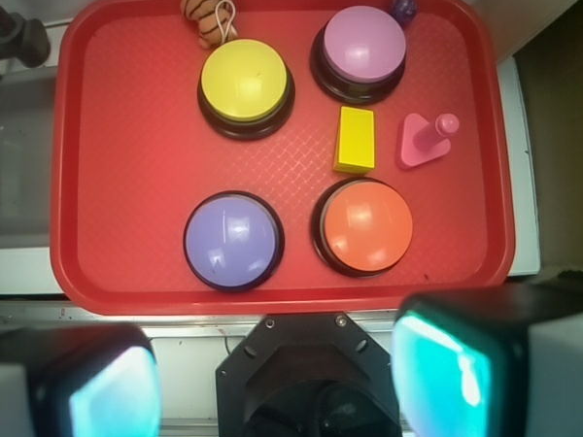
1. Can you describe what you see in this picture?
A red tray holds four round dome buttons with dark bases, a yellow block, a pink triangular piece with a peg and a couple of small items at its far edge, with gripper fingers in the foreground.
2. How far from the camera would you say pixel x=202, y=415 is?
about 28cm
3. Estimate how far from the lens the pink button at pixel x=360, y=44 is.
about 27cm
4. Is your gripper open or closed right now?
Your gripper is open, with its two fingers spread apart.
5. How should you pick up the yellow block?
Grip it gently by its two opposite long sides and lift it straight up.
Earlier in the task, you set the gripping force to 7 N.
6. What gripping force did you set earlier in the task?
7 N
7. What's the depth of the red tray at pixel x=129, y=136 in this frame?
about 29cm
